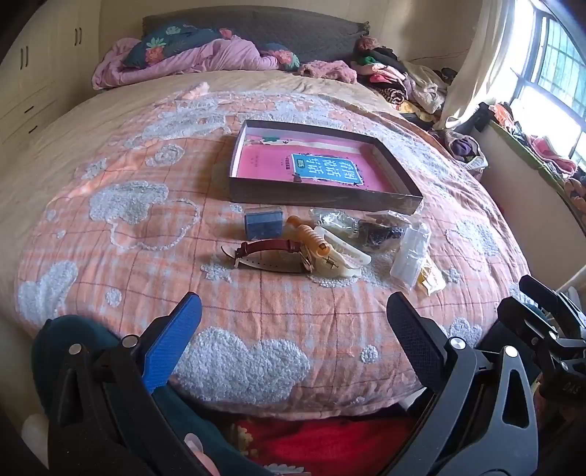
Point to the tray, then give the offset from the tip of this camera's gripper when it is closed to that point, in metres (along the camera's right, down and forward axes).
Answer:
[399,199], offset (0.164, -0.087, 0.188)

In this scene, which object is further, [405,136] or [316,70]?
[316,70]

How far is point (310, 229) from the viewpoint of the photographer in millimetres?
252

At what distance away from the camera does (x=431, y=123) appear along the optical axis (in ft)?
4.728

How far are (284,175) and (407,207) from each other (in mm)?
209

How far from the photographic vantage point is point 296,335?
20.5 centimetres

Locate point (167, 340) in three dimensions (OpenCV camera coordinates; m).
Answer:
(-0.048, 0.041, 0.071)

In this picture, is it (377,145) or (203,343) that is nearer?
(203,343)

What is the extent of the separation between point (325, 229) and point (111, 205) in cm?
31.3

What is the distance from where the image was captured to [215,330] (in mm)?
192

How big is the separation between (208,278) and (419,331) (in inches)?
8.06

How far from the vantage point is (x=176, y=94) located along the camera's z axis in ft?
2.046

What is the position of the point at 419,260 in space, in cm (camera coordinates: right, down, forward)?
(16.5, 3.5, 25.8)

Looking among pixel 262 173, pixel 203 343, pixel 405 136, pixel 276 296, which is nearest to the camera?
pixel 203 343

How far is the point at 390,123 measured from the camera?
695 mm

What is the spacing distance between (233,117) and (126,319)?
1.635 feet

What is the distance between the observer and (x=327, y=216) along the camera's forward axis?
27.8cm

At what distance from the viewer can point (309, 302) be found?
226 millimetres
